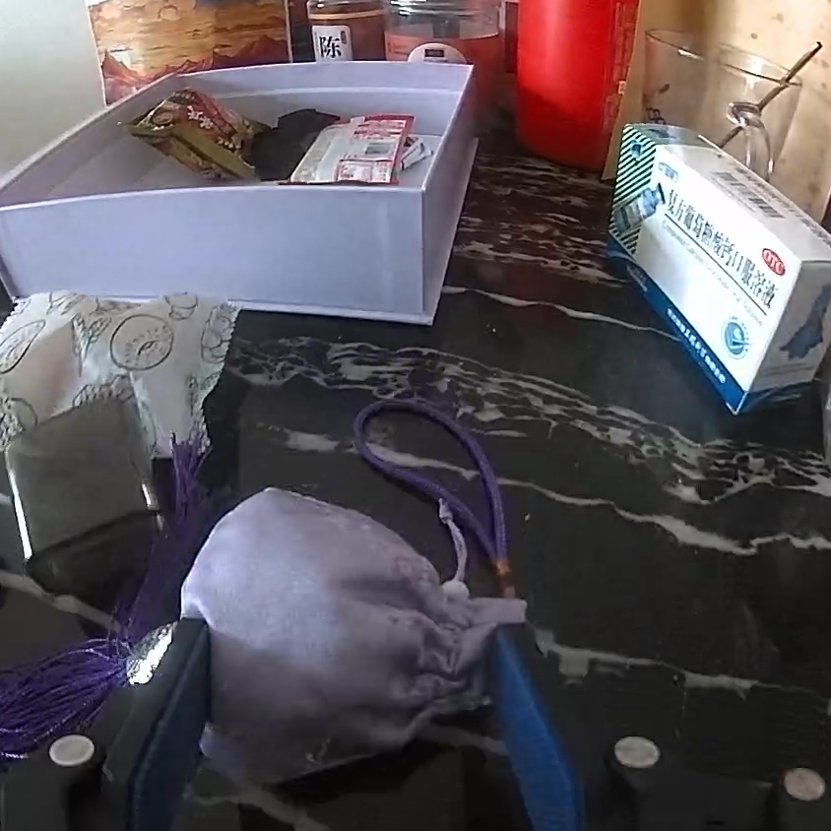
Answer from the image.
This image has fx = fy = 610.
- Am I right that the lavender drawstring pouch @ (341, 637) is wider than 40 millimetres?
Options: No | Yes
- Yes
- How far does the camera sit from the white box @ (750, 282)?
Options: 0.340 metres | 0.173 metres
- 0.173 metres
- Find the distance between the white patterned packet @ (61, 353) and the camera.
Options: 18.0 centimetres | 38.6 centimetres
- 18.0 centimetres
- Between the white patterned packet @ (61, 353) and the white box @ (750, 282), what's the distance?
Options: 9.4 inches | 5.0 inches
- 9.4 inches
